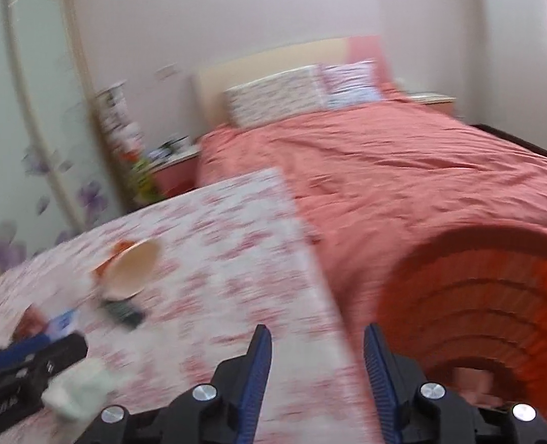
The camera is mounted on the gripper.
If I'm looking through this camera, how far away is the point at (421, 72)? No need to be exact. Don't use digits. Two hundred thirty-nine centimetres
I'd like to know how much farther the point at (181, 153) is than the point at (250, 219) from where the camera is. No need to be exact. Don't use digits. One hundred eighty-four centimetres
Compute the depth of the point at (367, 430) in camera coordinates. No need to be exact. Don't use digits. Fourteen centimetres
